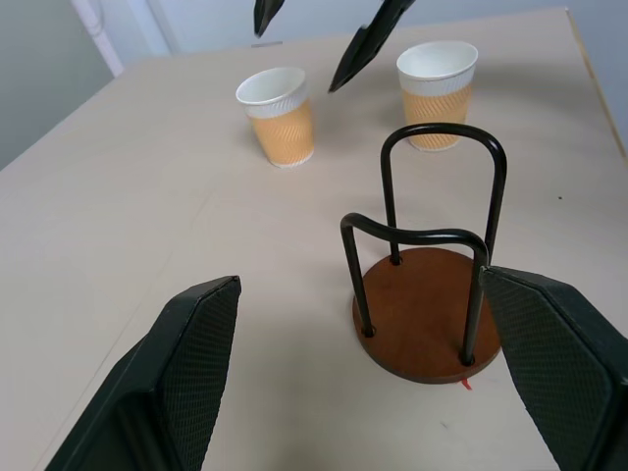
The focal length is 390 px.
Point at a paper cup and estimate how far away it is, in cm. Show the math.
Pixel: (288, 137)
Edge pixels: (268, 69), (284, 167)
Apparent size = √((284 - 268)² + (167 - 69)²) = 99 px
True size ≈ 9.9 cm
Depth = focal length × true size / apparent size = 390 × 9.9 / 99 = 39.0 cm
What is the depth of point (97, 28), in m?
0.796
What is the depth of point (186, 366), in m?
0.069
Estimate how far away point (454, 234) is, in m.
0.154
